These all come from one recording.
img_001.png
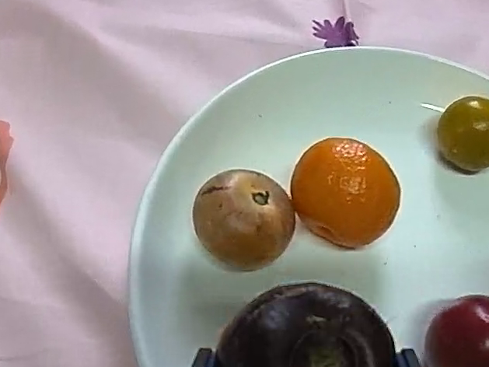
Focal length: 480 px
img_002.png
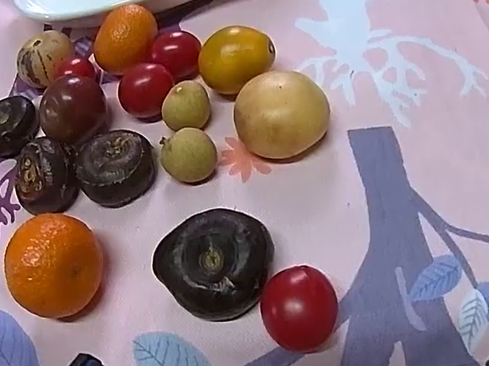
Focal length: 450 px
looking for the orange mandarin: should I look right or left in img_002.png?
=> left
